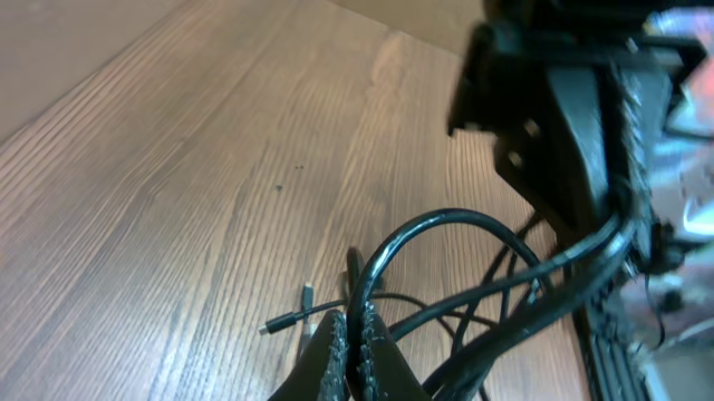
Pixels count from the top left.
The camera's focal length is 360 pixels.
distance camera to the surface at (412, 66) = 79.4 cm
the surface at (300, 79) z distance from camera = 64.6 cm
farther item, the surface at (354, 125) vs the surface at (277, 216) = the surface at (354, 125)
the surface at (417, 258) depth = 48.5 cm
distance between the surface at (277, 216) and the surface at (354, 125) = 23.3 cm
